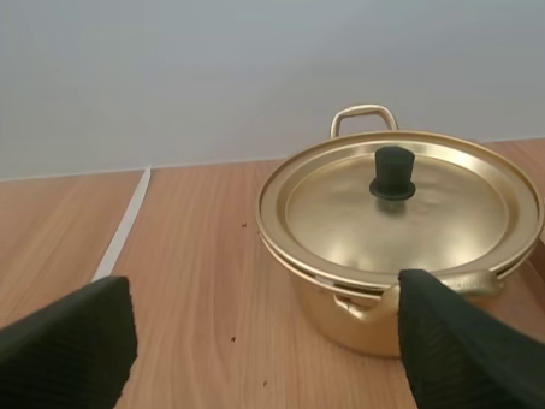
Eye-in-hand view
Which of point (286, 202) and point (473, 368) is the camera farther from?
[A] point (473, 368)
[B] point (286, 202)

[B] point (286, 202)

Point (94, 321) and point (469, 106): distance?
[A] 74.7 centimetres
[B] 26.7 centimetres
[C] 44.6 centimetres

[C] 44.6 centimetres

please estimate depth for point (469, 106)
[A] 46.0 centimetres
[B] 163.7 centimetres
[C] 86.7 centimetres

[A] 46.0 centimetres

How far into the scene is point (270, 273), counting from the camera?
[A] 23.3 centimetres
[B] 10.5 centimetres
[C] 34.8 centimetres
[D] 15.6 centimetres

[C] 34.8 centimetres

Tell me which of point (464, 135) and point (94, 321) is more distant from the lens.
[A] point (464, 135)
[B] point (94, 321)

[A] point (464, 135)

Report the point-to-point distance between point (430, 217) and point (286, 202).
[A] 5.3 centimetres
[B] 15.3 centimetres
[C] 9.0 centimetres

[C] 9.0 centimetres

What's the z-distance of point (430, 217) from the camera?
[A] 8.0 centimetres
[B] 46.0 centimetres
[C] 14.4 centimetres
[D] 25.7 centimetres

[D] 25.7 centimetres

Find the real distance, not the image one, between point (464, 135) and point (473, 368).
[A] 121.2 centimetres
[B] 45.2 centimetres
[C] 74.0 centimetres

[B] 45.2 centimetres

